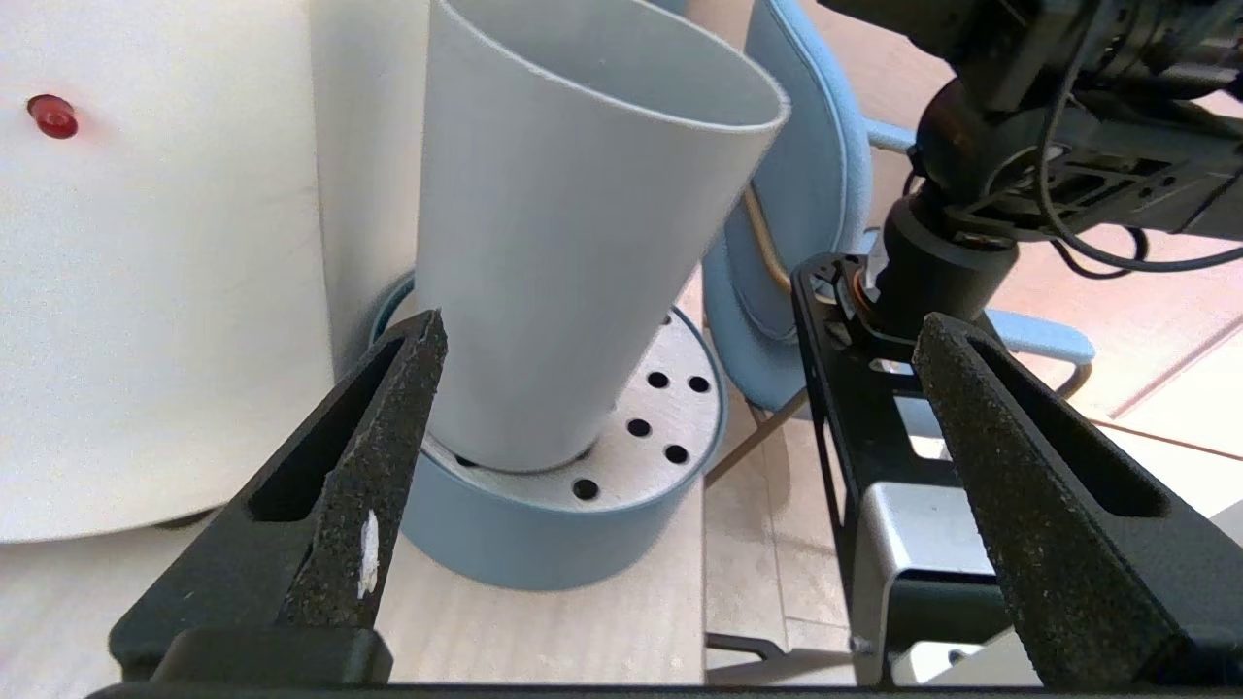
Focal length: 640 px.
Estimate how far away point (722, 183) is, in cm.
12.1
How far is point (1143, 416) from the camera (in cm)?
200.3
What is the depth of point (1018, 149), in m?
0.325
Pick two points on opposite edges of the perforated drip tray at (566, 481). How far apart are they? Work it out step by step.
Real span ≈ 11.2 cm
Opposite edges: (428, 555), (727, 397)
Span in pixels = sqrt((727 - 428)^2 + (555 - 397)^2) = 338 px
